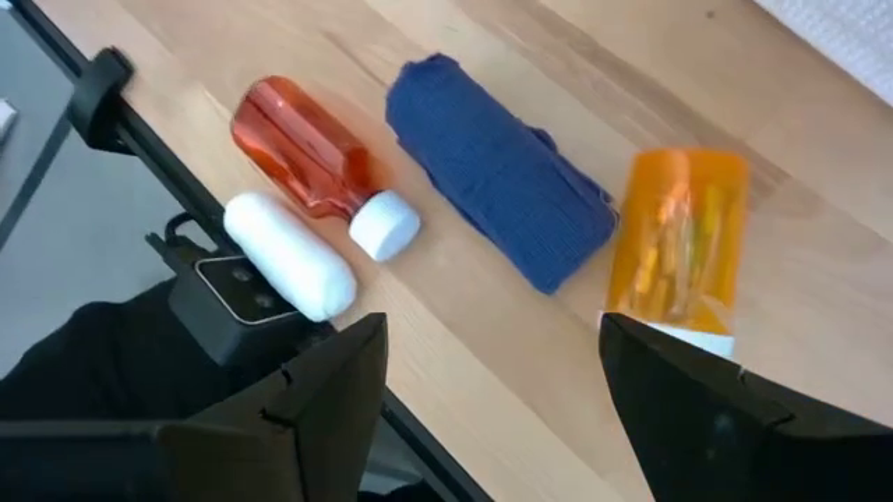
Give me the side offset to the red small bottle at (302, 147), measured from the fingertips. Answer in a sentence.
Measured left/right from the fingertips, the red small bottle at (302, 147) sits 8.4 cm left.
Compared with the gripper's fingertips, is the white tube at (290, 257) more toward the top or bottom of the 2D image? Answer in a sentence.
The white tube at (290, 257) is closer to the top edge than the gripper's fingertips.
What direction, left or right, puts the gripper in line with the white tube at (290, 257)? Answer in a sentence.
Aligning the TCP with the white tube at (290, 257) requires a shift to the left.
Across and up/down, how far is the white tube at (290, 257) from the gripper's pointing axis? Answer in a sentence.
The sideways and vertical offset from the gripper's axis to the white tube at (290, 257) is 8.8 cm left and 2.4 cm down.
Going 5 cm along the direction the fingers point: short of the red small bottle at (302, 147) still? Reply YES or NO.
YES
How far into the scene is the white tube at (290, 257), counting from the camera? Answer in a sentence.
The estimated depth of the white tube at (290, 257) from the camera is 22.2 cm.
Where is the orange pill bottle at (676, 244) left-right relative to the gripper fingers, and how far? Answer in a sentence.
With respect to the gripper tips, the lateral displacement of the orange pill bottle at (676, 244) is 7.2 cm right.
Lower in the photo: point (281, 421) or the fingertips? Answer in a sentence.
In the photo, point (281, 421) appears lower than the fingertips.
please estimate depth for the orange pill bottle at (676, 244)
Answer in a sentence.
The orange pill bottle at (676, 244) sits 16.5 cm from the camera.
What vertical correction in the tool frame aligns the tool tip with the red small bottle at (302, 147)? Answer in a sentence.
The vertical component of the red small bottle at (302, 147)'s offset from the gripper axis, in the wrist image, is 2.6 cm up.
